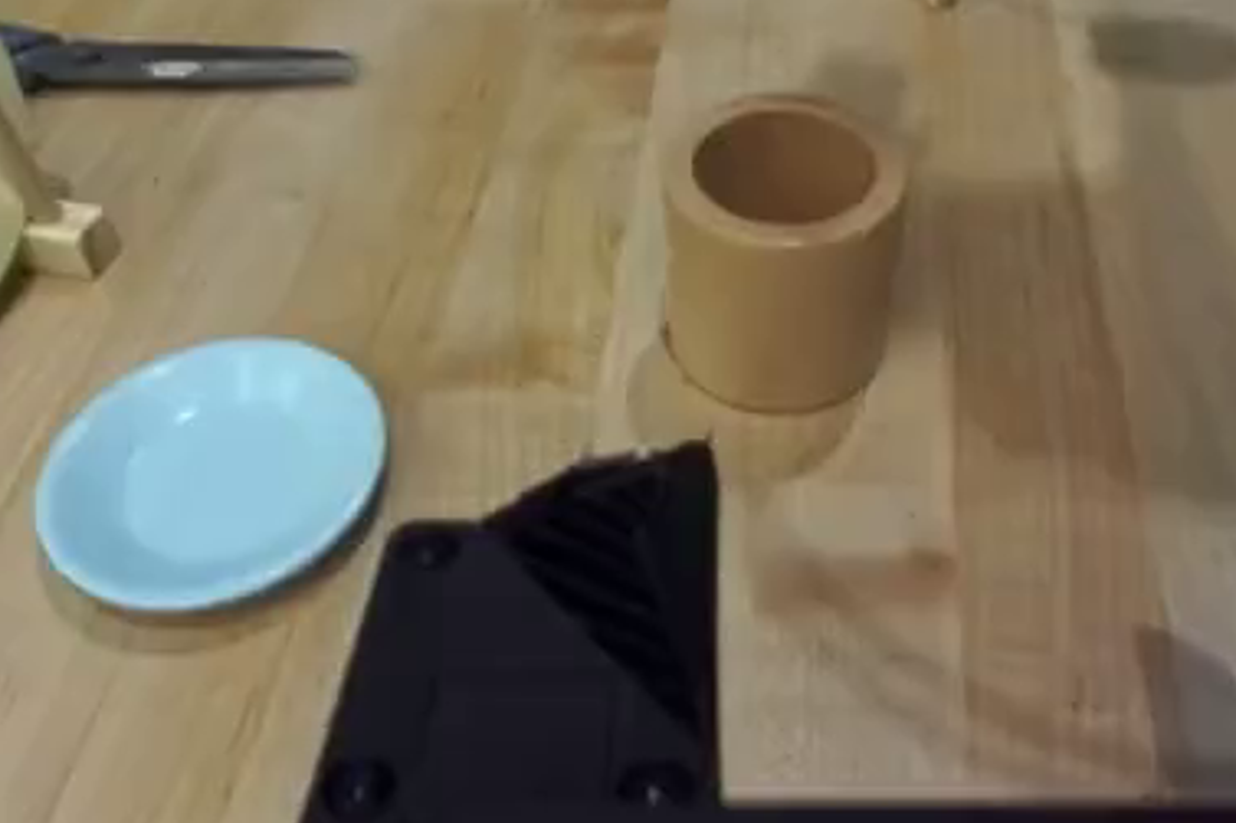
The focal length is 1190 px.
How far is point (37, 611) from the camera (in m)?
0.265
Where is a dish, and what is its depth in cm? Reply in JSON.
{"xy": [211, 467], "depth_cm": 28.6}
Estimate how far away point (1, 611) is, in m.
0.265
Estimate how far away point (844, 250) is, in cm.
26.7
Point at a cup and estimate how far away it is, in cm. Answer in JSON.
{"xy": [785, 250], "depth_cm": 26.3}
